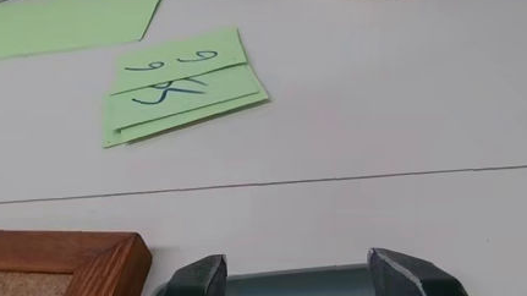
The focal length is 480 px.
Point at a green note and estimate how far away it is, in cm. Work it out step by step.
Location: (213, 51)
Edge pixels: (118, 73), (241, 44)
Span in the image = sqrt((241 - 118)**2 + (73 - 44)**2) = 126 px
True span ~ 7.5 cm
Depth = focal length * true span / span in the image = 480 * 7.5 / 126 = 28.6 cm
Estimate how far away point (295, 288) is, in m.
0.157
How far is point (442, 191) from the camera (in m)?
0.184
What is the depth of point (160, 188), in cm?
21.1
